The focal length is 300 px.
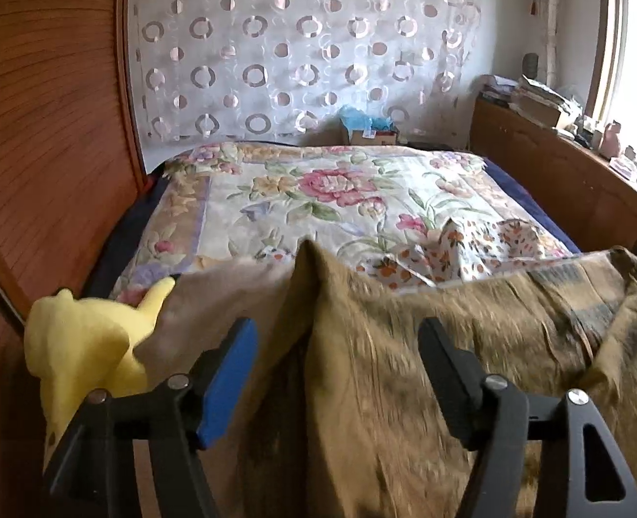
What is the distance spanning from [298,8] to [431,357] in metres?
1.861

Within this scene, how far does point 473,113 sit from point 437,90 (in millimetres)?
373

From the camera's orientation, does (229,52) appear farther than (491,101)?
No

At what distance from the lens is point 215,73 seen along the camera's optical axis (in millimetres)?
1443

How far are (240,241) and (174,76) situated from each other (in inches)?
54.22

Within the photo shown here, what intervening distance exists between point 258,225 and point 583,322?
73.5 centimetres

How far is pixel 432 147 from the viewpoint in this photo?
179.4 cm

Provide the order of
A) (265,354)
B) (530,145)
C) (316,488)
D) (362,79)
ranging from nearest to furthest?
(316,488), (265,354), (530,145), (362,79)

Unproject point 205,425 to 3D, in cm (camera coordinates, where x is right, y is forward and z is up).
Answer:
(-3.0, 6.5, -4.3)

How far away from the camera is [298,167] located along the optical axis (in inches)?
42.15

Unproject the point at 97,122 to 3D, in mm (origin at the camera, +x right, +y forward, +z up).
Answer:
(-604, 593, 357)

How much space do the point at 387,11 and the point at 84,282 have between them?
6.391ft

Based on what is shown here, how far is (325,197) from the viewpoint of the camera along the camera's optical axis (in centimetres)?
91.8

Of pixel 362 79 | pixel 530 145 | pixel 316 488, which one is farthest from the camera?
pixel 362 79

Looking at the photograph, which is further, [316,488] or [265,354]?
[265,354]

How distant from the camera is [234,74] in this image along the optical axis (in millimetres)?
1469

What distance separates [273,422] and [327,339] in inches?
2.14

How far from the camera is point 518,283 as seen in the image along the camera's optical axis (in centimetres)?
26.9

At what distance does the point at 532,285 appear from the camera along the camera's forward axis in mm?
267

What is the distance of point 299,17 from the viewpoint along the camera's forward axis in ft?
4.287

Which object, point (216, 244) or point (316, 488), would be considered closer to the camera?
point (316, 488)

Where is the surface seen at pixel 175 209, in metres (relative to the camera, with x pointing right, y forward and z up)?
(-0.397, 0.764, 0.132)

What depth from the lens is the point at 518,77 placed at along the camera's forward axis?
1608mm
